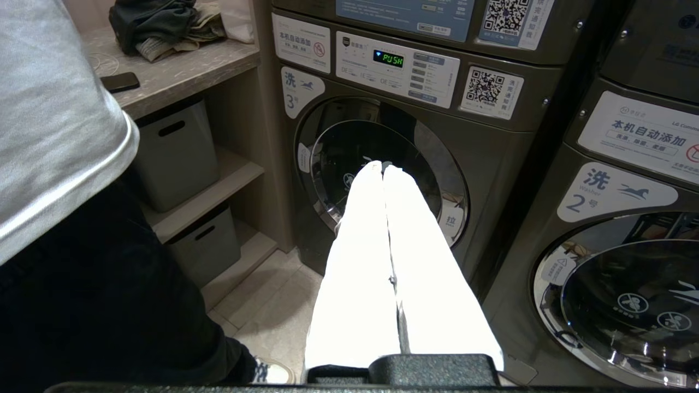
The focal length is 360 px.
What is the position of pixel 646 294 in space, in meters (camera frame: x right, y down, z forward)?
(0.638, 0.202, 0.759)

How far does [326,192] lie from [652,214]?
0.834 metres

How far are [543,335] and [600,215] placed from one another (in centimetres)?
44.2

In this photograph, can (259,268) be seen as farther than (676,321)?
Yes

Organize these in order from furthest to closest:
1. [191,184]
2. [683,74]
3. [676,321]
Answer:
[191,184]
[676,321]
[683,74]

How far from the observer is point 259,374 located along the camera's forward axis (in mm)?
1100

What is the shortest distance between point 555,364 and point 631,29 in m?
0.889

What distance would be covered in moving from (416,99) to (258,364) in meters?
0.953

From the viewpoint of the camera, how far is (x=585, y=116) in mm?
645

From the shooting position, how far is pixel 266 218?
5.053ft

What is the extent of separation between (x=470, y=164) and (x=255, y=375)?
87.0 centimetres

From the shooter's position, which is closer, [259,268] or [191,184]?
[191,184]

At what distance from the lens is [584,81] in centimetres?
63.7

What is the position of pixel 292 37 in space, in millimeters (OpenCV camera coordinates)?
(-143, -404, 882)

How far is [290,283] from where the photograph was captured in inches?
58.82

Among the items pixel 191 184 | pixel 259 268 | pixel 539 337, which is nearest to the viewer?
pixel 539 337

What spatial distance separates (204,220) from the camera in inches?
50.07

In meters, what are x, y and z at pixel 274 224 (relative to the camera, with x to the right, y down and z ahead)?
(-0.323, 0.099, 1.524)

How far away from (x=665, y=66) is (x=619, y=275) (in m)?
0.449

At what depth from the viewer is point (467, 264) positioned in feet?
3.388

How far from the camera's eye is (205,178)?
1193 millimetres

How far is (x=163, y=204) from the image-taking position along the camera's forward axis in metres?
1.105
